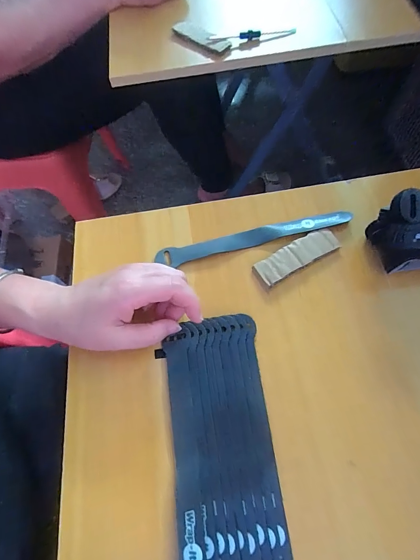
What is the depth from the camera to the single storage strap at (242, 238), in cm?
32.3
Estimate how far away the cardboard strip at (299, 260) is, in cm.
30.6
